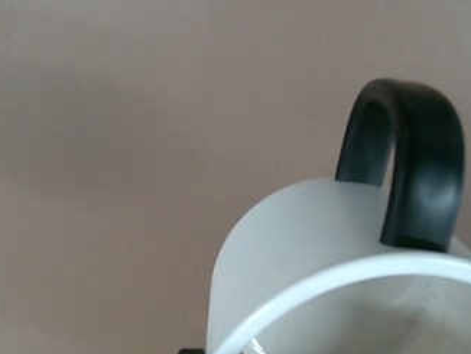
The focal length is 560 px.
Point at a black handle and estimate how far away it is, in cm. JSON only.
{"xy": [408, 119], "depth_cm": 12.2}
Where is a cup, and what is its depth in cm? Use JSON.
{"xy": [363, 320], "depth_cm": 20.5}
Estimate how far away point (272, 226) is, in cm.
16.4
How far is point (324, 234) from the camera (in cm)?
13.9
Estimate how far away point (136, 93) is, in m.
0.448
